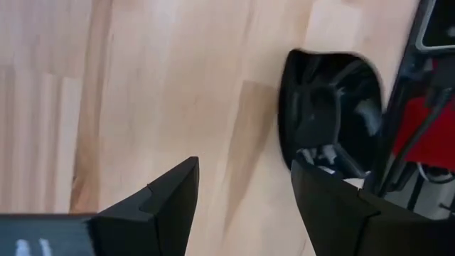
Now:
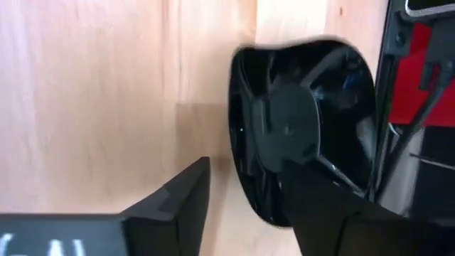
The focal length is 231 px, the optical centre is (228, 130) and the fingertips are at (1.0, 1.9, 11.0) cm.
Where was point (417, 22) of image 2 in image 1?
[428, 55]
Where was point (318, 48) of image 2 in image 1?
[343, 59]
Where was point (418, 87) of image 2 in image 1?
[422, 104]
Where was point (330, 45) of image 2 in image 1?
[351, 58]
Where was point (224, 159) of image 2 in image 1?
[267, 125]
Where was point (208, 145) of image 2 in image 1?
[259, 114]
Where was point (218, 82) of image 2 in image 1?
[273, 72]
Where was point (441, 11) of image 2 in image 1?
[445, 48]
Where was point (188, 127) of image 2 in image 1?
[248, 97]
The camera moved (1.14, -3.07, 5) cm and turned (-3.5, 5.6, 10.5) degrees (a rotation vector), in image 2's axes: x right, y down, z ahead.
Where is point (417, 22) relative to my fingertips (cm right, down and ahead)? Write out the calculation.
Same point in image 1: (428, 55)
Lens distortion: small
With the camera's turn undone = (428, 55) rotated by (3.5, -5.6, -10.5) degrees = (379, 13)
Disparity in x = 379 - 417 = -38 px
Pixels from centre = 379 - 228 = 151 px
Depth = (focal length * move right - pixels from centre * move ahead) / disparity = (231 * 1.14 - 151 * 5) / (-38) = (263.34 - 755) / (-38) = -491.66 / (-38) = 12.9 cm
Right of the camera ≈ 10.7 cm
Down from the camera ≈ -6.1 cm
Offset = (right, down, depth) - fingertips = (10.7, -6.1, 12.9) - (1.0, 1.9, 11.0) = (9.7, -8.0, 1.9) cm
If I closed now, would that point be between the fingertips? no
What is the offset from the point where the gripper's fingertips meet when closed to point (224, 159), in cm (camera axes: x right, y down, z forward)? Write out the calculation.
Same point in image 1: (267, 125)
Lens distortion: small
With the camera's turn undone = (267, 125) rotated by (3.5, -5.6, -10.5) degrees = (241, 106)
Disparity in y = 106 - 159 = -53 px
Pixels from centre = 106 - 130 = -24 px
Depth = (focal length * move down - pixels from centre * move ahead) / disparity = (231 * (-3.07) - (-24) * 5) / (-53) = (-709.17 - (-120)) / (-53) = -589.17 / (-53) = 11.1 cm
Right of the camera = (x - centre x) * depth / focal length = (224 - 228) * 11.1 / 231 = -0.2 cm
Down from the camera = (y - centre y) * depth / focal length = (159 - 130) * 11.1 / 231 = 1.4 cm
Offset = (right, down, depth) - fingertips = (-0.2, 1.4, 11.1) - (1.0, 1.9, 11.0) = (-1.2, -0.5, 0.1) cm
If I closed now, would that point be between the fingertips? yes
